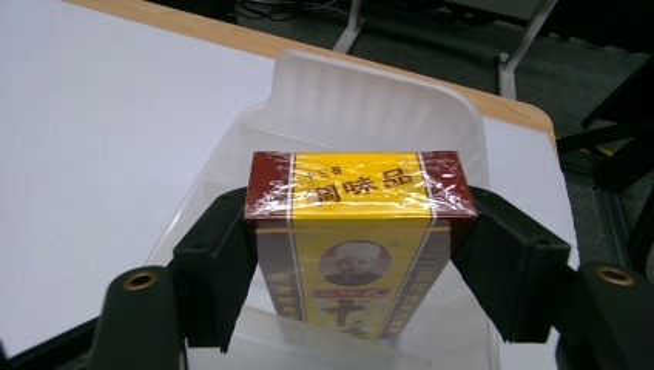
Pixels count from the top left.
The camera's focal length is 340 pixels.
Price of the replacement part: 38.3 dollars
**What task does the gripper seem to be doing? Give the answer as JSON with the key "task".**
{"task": "picking up a carton from a plastic container or placing it into one"}

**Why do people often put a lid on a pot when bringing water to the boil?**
The lid keeps heat in, so the water boils sooner.

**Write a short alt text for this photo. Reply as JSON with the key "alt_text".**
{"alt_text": "A gripper holding a yellow and dark red carton with Chinese writing over a clear plastic container on a white surface"}

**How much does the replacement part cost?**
38.3 dollars

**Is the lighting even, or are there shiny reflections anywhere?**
The scene is fairly evenly lit, with some shiny reflections on the wrapping of the item in the middle.

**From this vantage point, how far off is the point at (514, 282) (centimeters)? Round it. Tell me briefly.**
Somewhere near 7cm.

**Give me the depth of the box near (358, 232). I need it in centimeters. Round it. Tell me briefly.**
Its depth is about 8cm.

